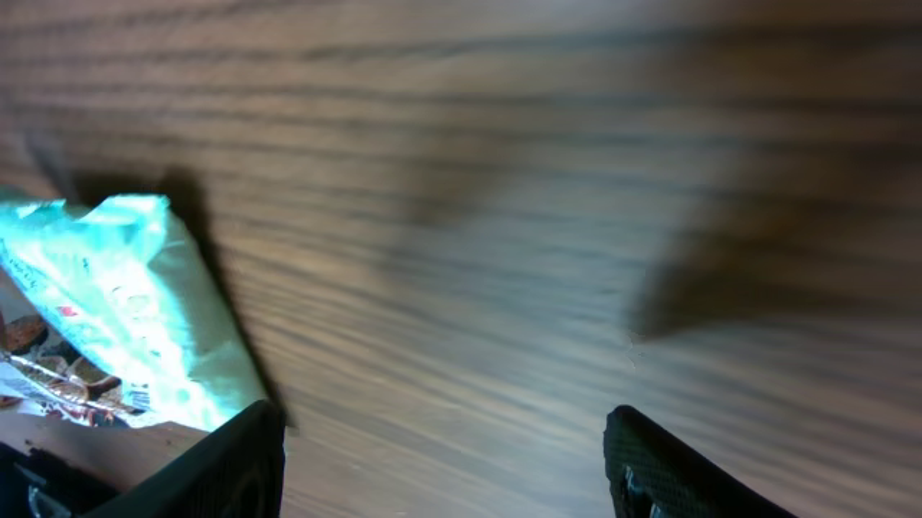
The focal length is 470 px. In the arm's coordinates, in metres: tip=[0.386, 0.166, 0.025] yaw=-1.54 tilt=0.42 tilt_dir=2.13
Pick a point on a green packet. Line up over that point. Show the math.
Green packet: at (104, 266)
Spot straight below the gripper: (500, 328)
Offset right in the picture ≈ -0.105 m
Offset up in the picture ≈ 0.008 m
Picture right, in the arm's axes = (cos(yaw), sin(yaw)) = (cos(-1.54), sin(-1.54)) = (0.031, -1.000)
Picture up, in the arm's axes = (-sin(yaw), cos(yaw)) = (1.000, 0.031)
Move = offset right × picture right + offset up × picture up = -0.105 × (0.031, -1.000) + 0.008 × (1.000, 0.031) = (0.005, 0.105) m
New position = tip + move = (0.386, 0.166) + (0.005, 0.105) = (0.391, 0.271) m
Distance to move = √(0.005² + 0.105²) = 0.105 m
Lined up already (within 0.02 m)? 0.105 ≥ 0.02, so no
